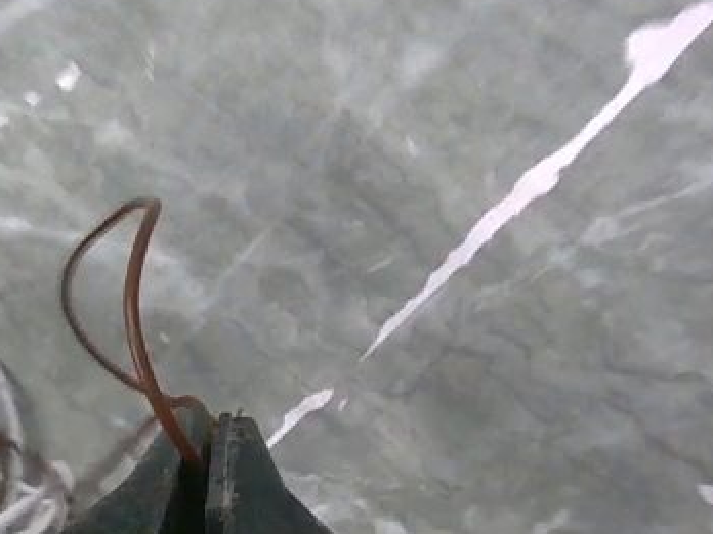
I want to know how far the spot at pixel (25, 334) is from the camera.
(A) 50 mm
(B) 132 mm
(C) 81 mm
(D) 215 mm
D
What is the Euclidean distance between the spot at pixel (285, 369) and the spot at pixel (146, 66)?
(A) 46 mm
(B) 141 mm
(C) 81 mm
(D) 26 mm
C
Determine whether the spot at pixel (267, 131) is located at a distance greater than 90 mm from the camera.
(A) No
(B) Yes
B
